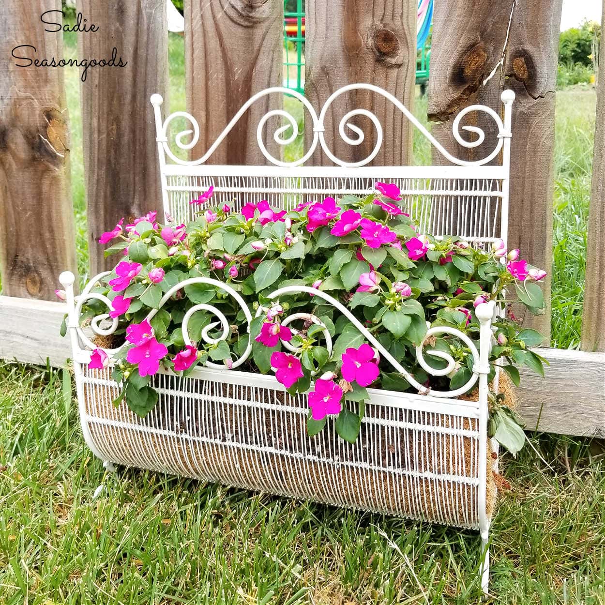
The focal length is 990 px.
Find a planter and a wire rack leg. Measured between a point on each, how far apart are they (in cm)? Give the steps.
Planter: at (275, 422), depth ≈ 98.9 cm
Wire rack leg: at (484, 564), depth ≈ 99.4 cm
Gap across the image ≈ 25.3 cm
Depth gap = 99.4 - 98.9 = 0.5 cm
Total distance = sqrt(gap across the image^2 + depth gap^2) = sqrt(25.3^2 + 0.5^2) = 25.3 cm
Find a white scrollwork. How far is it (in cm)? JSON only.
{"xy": [285, 322], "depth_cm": 92.4}
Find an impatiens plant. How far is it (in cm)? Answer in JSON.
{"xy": [308, 273], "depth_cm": 98.7}
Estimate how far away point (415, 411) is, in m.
0.932
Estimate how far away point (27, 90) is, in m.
1.303
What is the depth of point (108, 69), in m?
1.248
